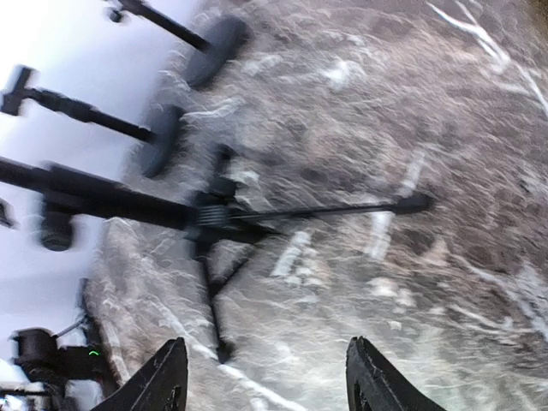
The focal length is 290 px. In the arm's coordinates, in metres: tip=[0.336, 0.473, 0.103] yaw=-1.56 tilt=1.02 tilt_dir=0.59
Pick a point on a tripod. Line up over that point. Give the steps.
Tripod: pixel (216, 217)
Spot straight below the gripper: (365, 332)
Error right in the image ~ -0.049 m
Error up in the image ~ 0.065 m
Image right, in the arm's axes = (cos(yaw), sin(yaw)) = (cos(-1.56), sin(-1.56)) = (0.011, -1.000)
Image up, in the arm's axes = (-sin(yaw), cos(yaw)) = (1.000, 0.011)
Move = error right * image right + error up * image up = -0.049 * (0.011, -1.000) + 0.065 * (1.000, 0.011) = (0.064, 0.050) m
Target = tip + move = (0.336, 0.473) + (0.064, 0.050) = (0.400, 0.523) m
Distance to move = sqrt(0.064**2 + 0.050**2) = 0.081 m
Lined up already (within 0.02 m)? 0.081 >= 0.02, so no
